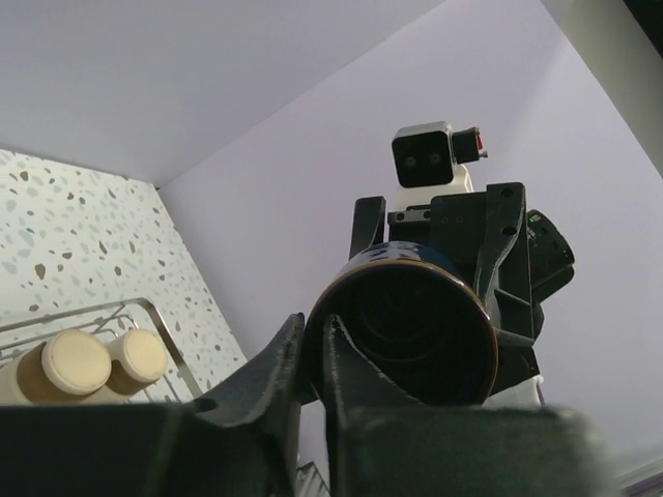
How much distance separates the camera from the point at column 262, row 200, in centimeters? Roughly 93.1 cm from the viewpoint.
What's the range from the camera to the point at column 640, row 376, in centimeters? The camera is 78.1 cm from the point at column 640, row 376.
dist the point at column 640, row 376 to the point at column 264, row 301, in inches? About 30.9 in, straight-line.
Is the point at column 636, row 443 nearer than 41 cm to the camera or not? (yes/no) No
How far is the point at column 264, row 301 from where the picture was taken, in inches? It's 36.5 in away.
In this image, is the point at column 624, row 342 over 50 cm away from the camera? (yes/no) Yes
